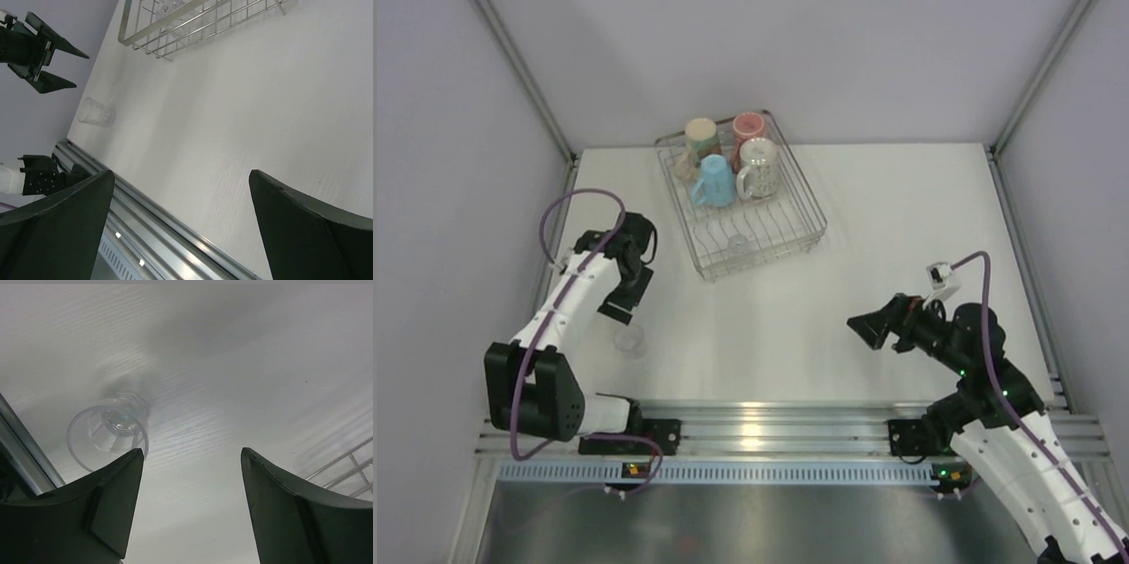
Is the tumbler at x=109, y=430 positioned less than 0.2 m from the arm's fingertips? (yes/no)

yes

